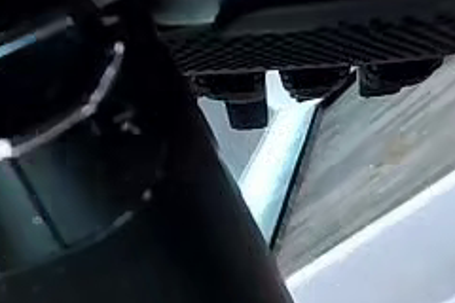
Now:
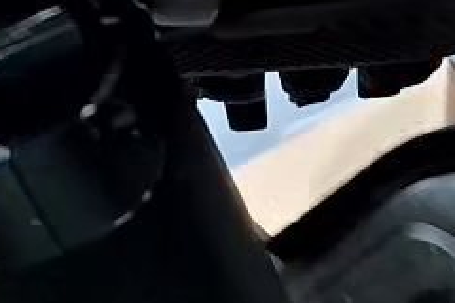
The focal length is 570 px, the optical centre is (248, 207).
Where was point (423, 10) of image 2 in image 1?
on the gripper
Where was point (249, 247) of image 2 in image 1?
on the gripper
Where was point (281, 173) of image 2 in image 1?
out of view
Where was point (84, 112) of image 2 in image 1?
on the gripper
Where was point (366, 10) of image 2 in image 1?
on the gripper
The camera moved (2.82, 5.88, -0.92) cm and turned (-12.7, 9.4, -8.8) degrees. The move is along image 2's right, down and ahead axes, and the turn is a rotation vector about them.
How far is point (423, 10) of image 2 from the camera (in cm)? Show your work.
Same point in image 1: it moves with the camera, so can't triangulate
Depth by eye ≈ 7.2 cm
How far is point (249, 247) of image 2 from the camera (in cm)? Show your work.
Same point in image 1: it moves with the camera, so can't triangulate
Depth by eye ≈ 6.8 cm
